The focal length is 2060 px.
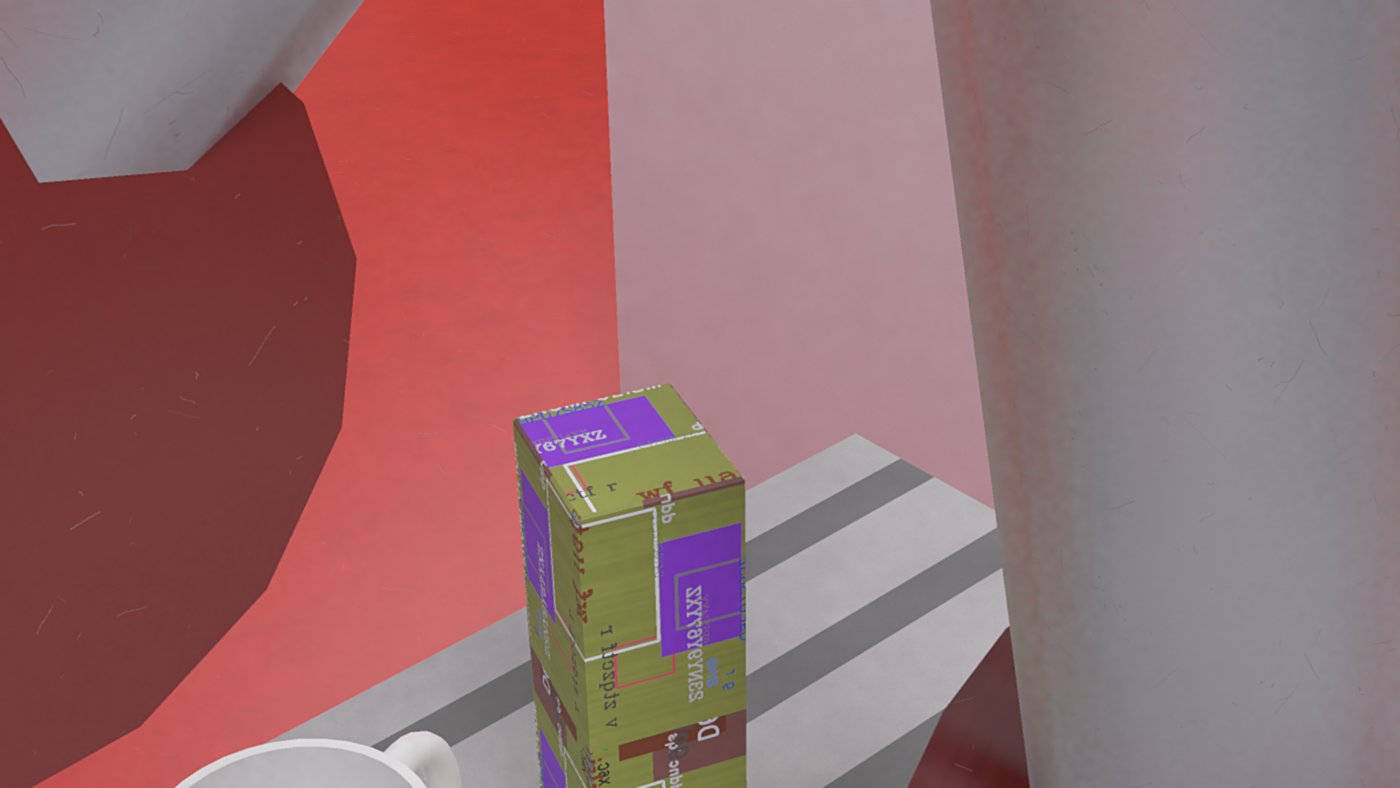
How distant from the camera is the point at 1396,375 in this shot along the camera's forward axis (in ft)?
0.941

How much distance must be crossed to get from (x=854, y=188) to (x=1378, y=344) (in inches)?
62.93

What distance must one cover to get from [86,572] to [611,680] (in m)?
0.262

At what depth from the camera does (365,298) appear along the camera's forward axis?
8.655ft

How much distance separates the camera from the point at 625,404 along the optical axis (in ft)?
1.639

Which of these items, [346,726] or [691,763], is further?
[346,726]

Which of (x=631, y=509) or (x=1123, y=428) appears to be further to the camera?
(x=631, y=509)

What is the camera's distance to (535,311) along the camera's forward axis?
8.537 ft

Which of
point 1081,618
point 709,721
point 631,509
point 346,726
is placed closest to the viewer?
point 1081,618

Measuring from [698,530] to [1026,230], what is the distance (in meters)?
0.205

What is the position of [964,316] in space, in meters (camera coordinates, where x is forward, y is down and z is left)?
(1.819, -0.068, -0.233)

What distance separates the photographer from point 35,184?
0.211 metres

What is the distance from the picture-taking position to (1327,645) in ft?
1.043

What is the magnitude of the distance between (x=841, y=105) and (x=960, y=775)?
4.815ft

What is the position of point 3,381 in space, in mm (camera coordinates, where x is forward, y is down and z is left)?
(216, -1, 73)

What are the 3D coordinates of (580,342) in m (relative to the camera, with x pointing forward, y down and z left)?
(2.534, -0.063, 0.147)

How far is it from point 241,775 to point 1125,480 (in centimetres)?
31.7

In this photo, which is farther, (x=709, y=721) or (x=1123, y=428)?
(x=709, y=721)

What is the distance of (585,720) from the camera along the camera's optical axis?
19.38 inches

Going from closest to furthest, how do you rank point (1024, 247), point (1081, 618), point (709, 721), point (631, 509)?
point (1024, 247) → point (1081, 618) → point (631, 509) → point (709, 721)

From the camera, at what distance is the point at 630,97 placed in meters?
2.076

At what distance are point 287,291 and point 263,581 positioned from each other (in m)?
0.038

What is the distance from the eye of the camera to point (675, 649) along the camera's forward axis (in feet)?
1.605
